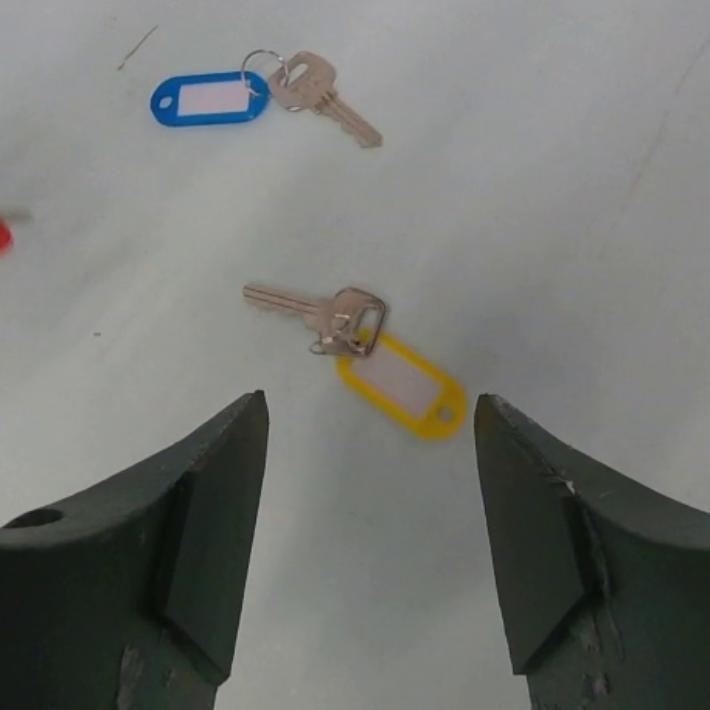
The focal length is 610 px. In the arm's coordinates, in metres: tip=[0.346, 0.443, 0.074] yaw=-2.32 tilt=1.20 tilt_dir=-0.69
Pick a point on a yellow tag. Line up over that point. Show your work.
Yellow tag: pixel (418, 395)
Spot straight below the gripper: (394, 441)
Error right in the image ≈ 0.008 m
Error up in the image ≈ 0.015 m
Image right, in the arm's axes = (cos(yaw), sin(yaw)) = (cos(-2.32), sin(-2.32)) = (-0.681, -0.732)
Image up, in the arm's axes = (-sin(yaw), cos(yaw)) = (0.732, -0.681)
Move = error right × image right + error up × image up = 0.008 × (-0.681, -0.732) + 0.015 × (0.732, -0.681) = (0.006, -0.016) m
Goal = tip + move = (0.346, 0.443) + (0.006, -0.016) = (0.352, 0.427) m
Distance to move = √(0.006² + (-0.016)²) = 0.017 m
Lined up before the move (within 0.02 m)? 0.017 < 0.02, so yes
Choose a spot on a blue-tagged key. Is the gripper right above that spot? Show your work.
Blue-tagged key: pixel (210, 97)
Spot straight below the gripper: (394, 441)
Error right in the image ≈ -0.071 m
Error up in the image ≈ 0.135 m
Image right, in the arm's axes = (cos(yaw), sin(yaw)) = (cos(-2.32), sin(-2.32)) = (-0.681, -0.732)
Image up, in the arm's axes = (-sin(yaw), cos(yaw)) = (0.732, -0.681)
Move = error right × image right + error up × image up = -0.071 × (-0.681, -0.732) + 0.135 × (0.732, -0.681) = (0.147, -0.040) m
Goal = tip + move = (0.346, 0.443) + (0.147, -0.040) = (0.493, 0.403) m
Distance to move = √(0.147² + (-0.040)²) = 0.152 m
Lined up (within 0.02 m)? 0.152 ≥ 0.02, so no
